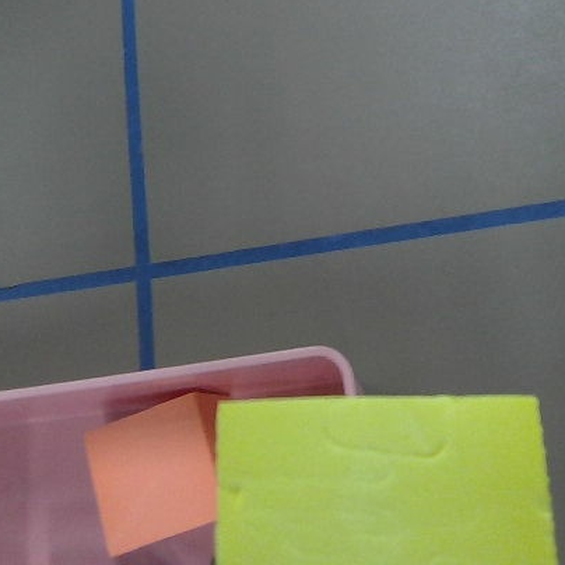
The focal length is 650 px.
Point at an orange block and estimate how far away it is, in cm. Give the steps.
Pixel: (150, 459)
Opposite edges: (142, 413), (184, 530)
Size in pixels = √((184 - 142)² + (530 - 413)²) = 124 px
Real size ≈ 5.9 cm
Depth = focal length × real size / size in pixels = 650 × 5.9 / 124 = 30.9 cm
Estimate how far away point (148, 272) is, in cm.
41.0
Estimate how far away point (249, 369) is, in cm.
29.0
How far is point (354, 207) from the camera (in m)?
0.393
